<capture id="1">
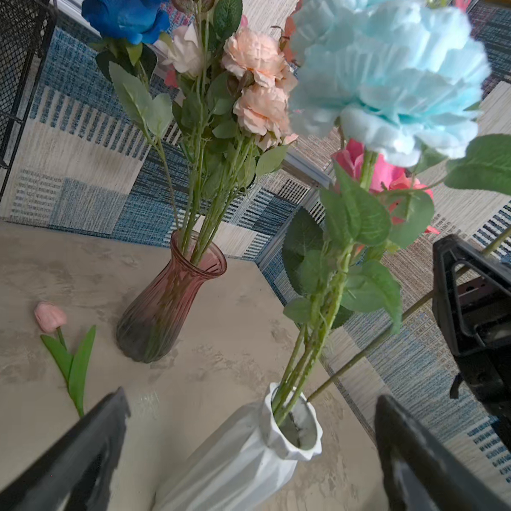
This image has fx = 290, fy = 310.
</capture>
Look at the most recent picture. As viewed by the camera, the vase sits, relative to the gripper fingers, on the left.
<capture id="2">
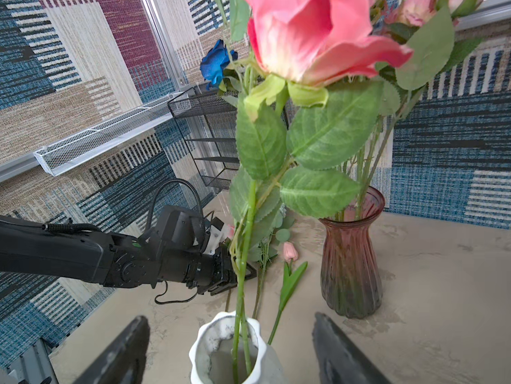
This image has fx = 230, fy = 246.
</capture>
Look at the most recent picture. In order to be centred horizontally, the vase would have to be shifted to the left.
